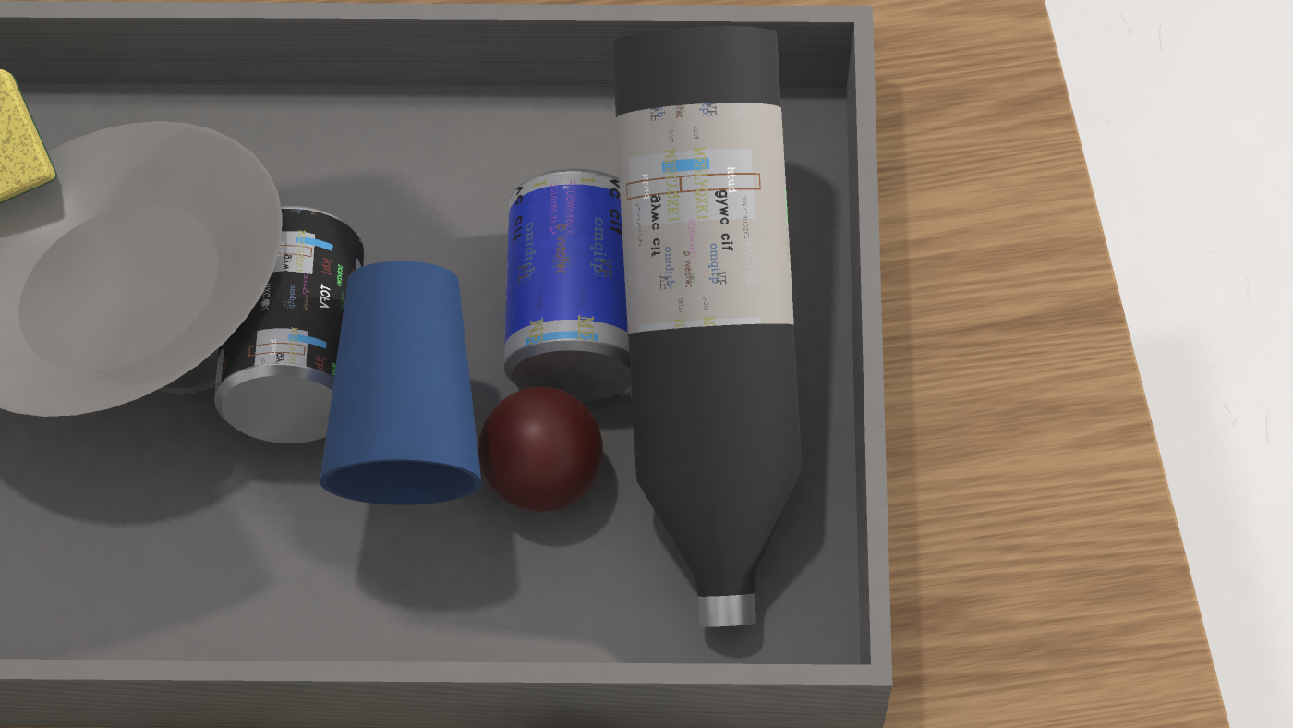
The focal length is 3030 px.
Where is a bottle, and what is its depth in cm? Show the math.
Pixel: (708, 297)
Edges: (693, 27), (727, 625)
Apparent size = sqrt((727 - 693)**2 + (625 - 27)**2) = 599 px
True size ~ 31.2 cm
Depth = focal length * true size / apparent size = 3030 * 31.2 / 599 = 157.8 cm
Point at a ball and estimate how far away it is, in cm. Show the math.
Pixel: (540, 449)
Edges: (496, 405), (584, 493)
Apparent size = sqrt((584 - 496)**2 + (493 - 405)**2) = 124 px
True size ~ 6.6 cm
Depth = focal length * true size / apparent size = 3030 * 6.6 / 124 = 161.3 cm
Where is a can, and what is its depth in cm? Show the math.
Pixel: (567, 285)
Edges: (567, 169), (567, 392)
Apparent size = 392 - 169 = 223 px
True size ~ 12.1 cm
Depth = focal length * true size / apparent size = 3030 * 12.1 / 223 = 164.4 cm
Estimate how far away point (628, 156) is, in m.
1.59
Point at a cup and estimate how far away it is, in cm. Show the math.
Pixel: (402, 391)
Edges: (400, 261), (400, 504)
Apparent size = 504 - 261 = 243 px
True size ~ 13.1 cm
Depth = focal length * true size / apparent size = 3030 * 13.1 / 243 = 163.3 cm
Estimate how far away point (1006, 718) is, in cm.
159.5
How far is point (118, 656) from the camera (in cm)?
160.6
